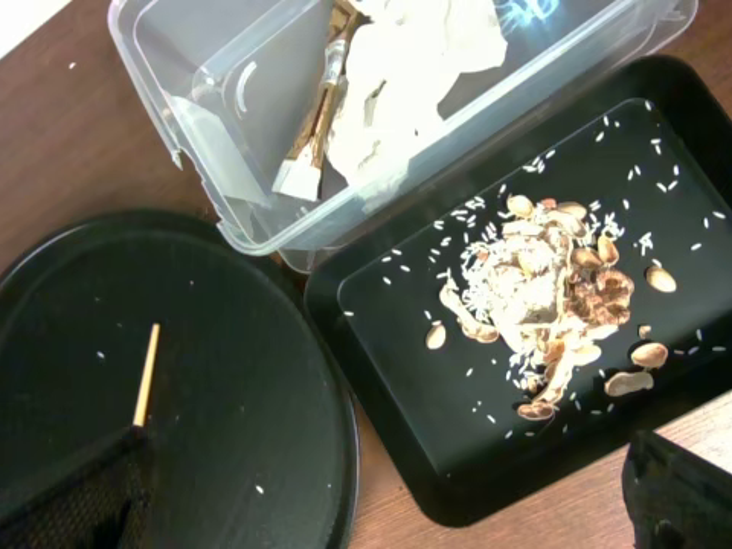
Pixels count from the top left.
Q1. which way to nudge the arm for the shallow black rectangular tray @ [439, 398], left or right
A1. right

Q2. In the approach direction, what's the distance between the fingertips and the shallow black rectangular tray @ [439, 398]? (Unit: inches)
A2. 8.0

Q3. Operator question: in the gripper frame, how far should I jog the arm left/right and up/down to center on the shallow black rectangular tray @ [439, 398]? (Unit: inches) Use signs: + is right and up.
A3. (1.4, -5.9)

